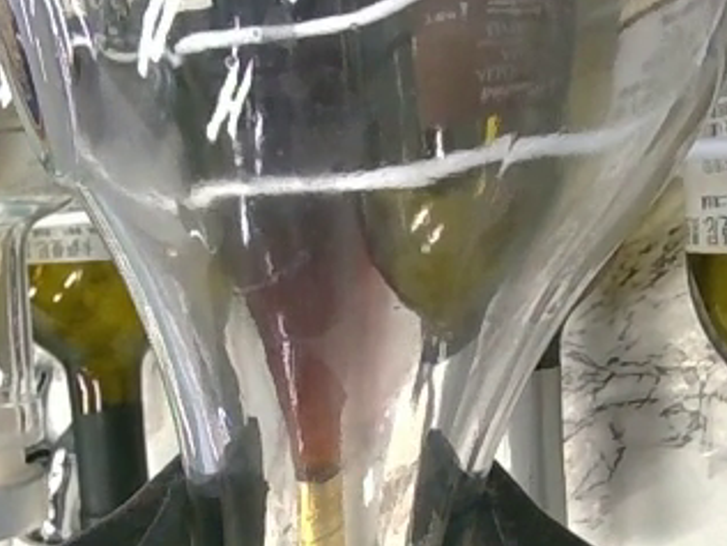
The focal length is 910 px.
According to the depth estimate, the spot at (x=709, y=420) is 261 millimeters from the camera.
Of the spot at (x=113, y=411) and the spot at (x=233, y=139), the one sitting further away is the spot at (x=113, y=411).
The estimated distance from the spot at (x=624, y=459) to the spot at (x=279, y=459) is 197 millimeters.
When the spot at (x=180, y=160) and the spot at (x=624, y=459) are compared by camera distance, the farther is the spot at (x=624, y=459).
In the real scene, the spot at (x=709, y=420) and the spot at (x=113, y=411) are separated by 219 millimeters, point to point.
